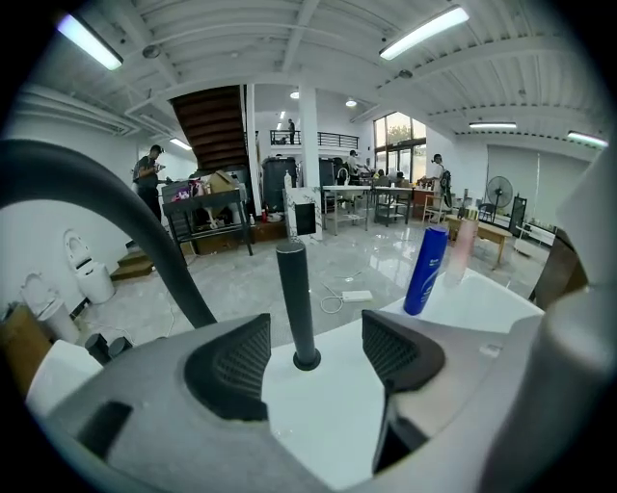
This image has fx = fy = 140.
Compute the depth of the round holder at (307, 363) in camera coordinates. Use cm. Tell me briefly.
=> The camera sees the round holder at (307, 363) at a depth of 18.7 centimeters.
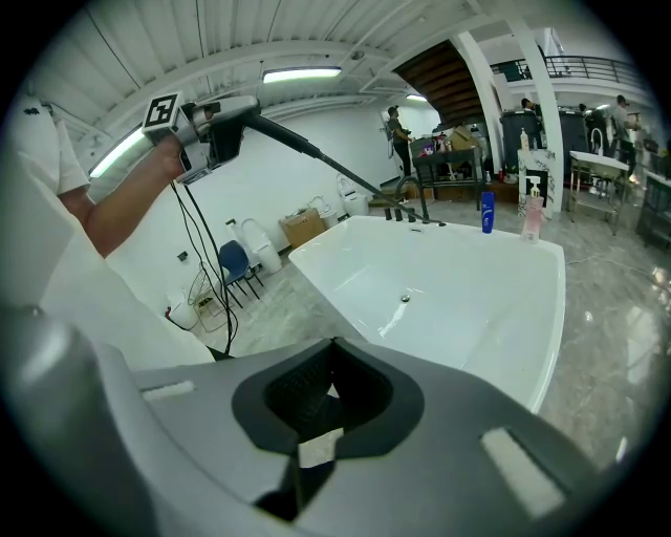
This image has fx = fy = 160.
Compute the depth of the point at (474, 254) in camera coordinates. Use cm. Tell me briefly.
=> The camera sees the point at (474, 254) at a depth of 63.2 centimeters.
